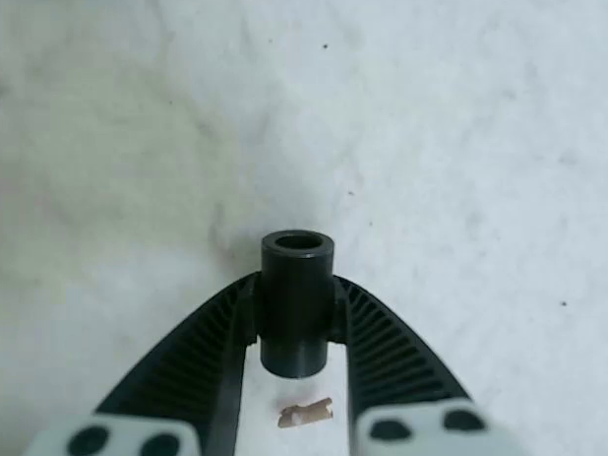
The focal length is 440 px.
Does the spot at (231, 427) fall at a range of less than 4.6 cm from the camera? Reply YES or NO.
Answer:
NO
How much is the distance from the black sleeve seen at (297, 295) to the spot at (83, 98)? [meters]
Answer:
It's about 0.081 m.
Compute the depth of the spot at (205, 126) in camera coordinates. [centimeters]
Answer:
Its depth is about 12.8 cm.
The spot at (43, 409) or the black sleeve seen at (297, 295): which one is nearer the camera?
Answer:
The closer one is the black sleeve seen at (297, 295).
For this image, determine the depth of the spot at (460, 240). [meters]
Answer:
Depth: 0.137 m.
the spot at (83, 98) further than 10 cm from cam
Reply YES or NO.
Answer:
YES
